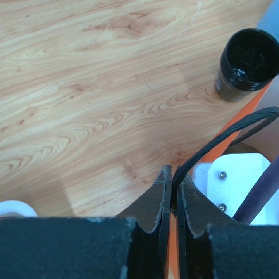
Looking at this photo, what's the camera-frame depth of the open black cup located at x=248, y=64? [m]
0.421 m

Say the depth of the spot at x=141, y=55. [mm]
492 mm

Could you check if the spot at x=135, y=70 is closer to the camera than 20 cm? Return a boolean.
false

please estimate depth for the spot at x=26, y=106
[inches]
19.0 in

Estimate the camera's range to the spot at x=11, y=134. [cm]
47.4 cm

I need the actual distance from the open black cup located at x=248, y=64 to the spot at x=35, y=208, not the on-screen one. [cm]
44.2 cm

